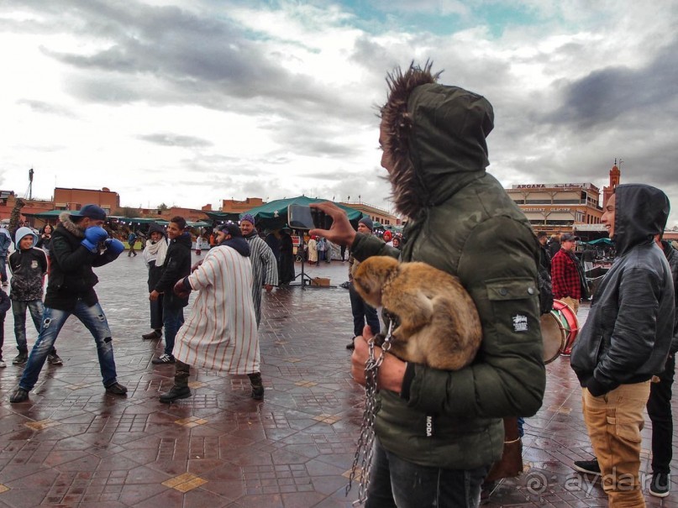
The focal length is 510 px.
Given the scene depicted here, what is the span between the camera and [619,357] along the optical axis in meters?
2.86

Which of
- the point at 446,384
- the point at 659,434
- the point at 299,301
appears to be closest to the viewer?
the point at 446,384

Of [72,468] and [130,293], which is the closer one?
[72,468]

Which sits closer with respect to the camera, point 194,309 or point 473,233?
point 473,233

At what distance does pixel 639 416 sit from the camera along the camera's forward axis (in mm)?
3059

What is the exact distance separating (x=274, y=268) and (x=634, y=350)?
227 inches

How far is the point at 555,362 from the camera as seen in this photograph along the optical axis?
7.61 meters

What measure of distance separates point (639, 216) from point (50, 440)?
4.68m

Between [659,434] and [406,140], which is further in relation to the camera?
[659,434]

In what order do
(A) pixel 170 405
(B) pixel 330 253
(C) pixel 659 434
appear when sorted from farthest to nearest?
(B) pixel 330 253, (A) pixel 170 405, (C) pixel 659 434

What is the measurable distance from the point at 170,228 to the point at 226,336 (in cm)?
246

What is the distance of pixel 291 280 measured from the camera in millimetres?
17234

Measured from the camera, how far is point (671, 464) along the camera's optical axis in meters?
4.18

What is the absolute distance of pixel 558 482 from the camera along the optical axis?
3854mm

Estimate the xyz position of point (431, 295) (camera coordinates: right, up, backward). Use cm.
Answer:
(25, -11, -139)

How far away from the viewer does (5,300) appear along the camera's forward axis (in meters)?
6.34

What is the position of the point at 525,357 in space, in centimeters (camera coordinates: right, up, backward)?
(50, -28, -138)

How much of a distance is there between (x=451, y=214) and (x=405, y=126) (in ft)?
1.12

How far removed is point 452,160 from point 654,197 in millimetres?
2212

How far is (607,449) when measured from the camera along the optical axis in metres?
3.11

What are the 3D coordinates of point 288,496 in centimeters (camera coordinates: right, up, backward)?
(-34, -164, -346)

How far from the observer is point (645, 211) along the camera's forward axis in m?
3.12

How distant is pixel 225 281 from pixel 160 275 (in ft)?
11.1
